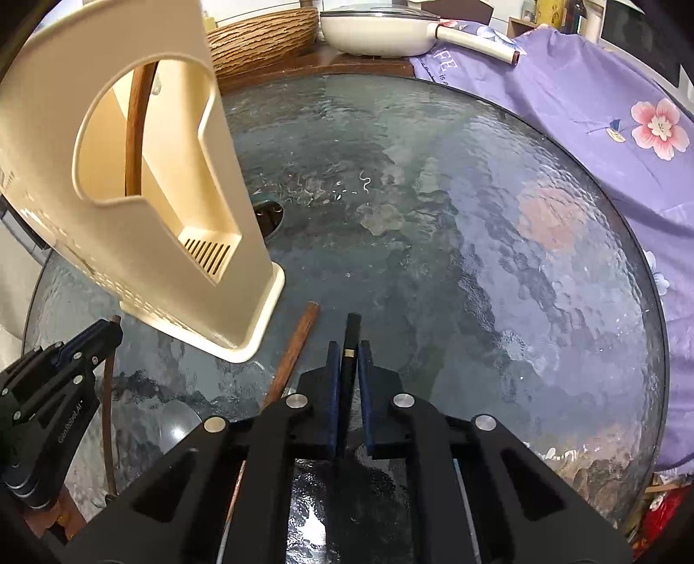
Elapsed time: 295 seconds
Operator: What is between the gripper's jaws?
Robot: A thin black stick, like a chopstick, is between the jaws.
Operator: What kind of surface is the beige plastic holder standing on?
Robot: It is standing on a round, textured glass tabletop.
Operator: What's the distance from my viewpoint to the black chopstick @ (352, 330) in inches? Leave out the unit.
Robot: 4.9
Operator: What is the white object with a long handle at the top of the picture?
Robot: A frying pan with a lid
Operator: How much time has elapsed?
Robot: 295 seconds have elapsed.
